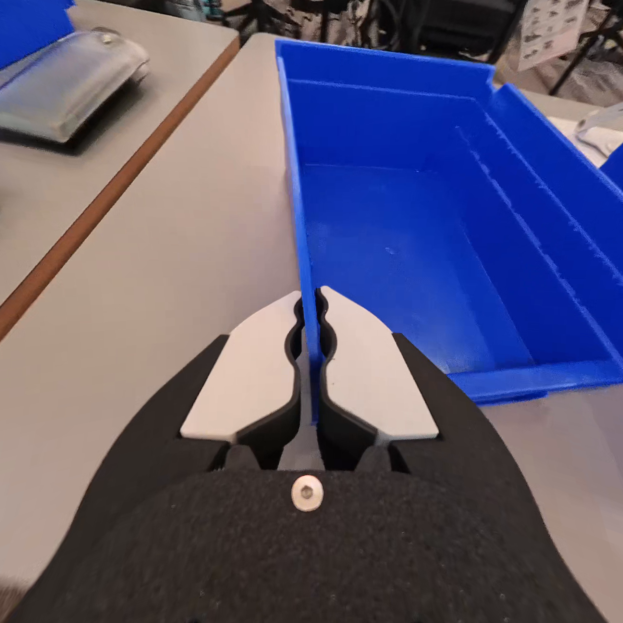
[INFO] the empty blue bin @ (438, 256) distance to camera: 0.260 m
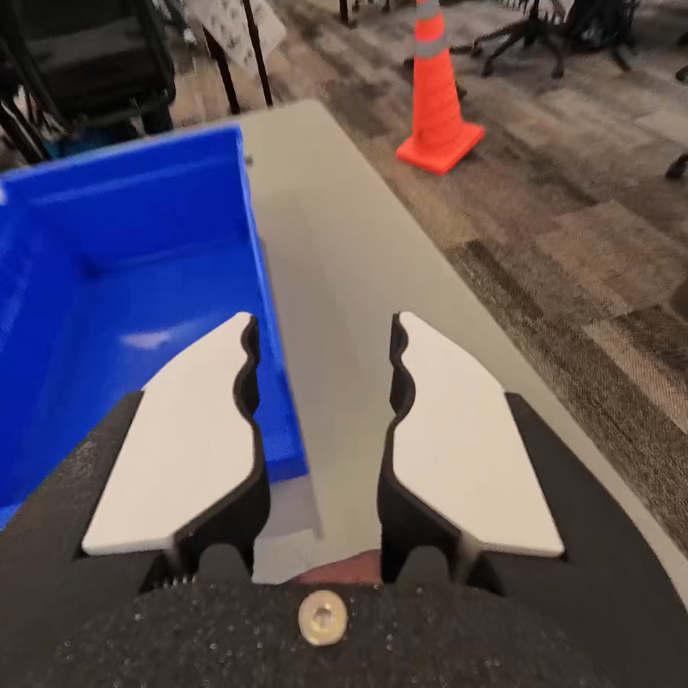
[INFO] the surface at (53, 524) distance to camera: 0.061 m
